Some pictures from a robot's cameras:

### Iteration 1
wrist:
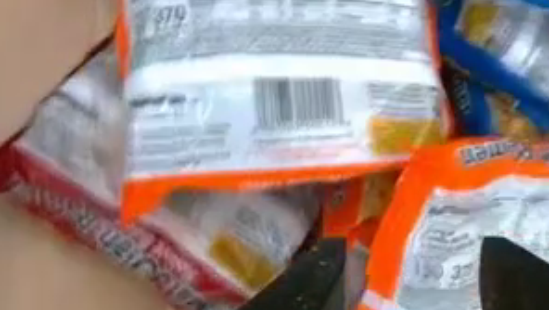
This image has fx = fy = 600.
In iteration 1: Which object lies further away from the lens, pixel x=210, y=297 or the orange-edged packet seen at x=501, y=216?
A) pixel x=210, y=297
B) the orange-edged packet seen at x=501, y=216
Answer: A

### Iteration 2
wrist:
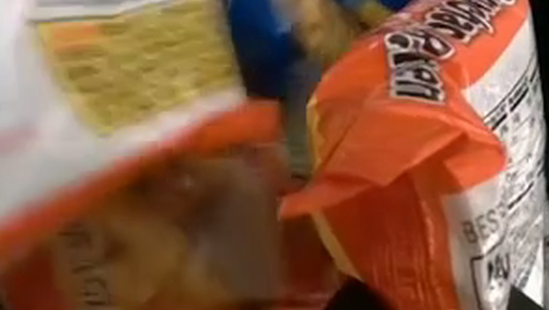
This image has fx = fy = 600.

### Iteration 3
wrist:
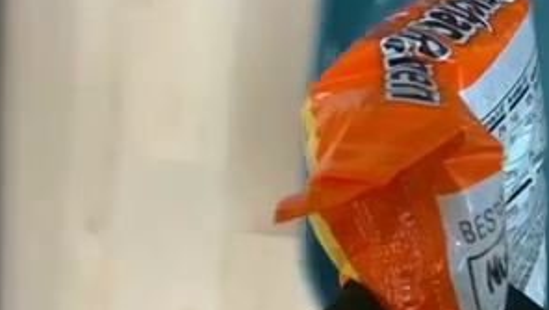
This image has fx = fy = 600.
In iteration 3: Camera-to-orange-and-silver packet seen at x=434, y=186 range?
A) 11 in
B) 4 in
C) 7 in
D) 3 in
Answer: D
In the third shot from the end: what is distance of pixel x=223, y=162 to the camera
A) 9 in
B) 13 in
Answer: A

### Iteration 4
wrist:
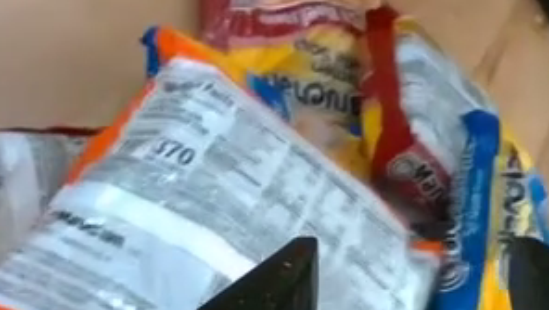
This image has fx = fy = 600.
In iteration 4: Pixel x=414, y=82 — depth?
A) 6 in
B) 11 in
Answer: B

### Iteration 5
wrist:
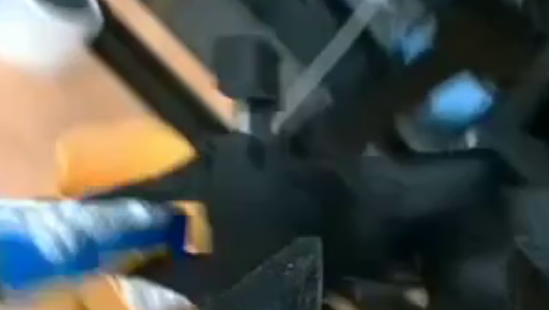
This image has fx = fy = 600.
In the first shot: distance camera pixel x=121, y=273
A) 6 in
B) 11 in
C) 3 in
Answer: B
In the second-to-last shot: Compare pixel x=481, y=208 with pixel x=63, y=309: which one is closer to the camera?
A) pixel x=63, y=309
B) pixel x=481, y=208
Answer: A
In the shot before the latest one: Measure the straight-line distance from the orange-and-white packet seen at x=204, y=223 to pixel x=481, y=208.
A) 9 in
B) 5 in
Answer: B
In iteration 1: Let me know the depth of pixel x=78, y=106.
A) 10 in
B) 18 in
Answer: A
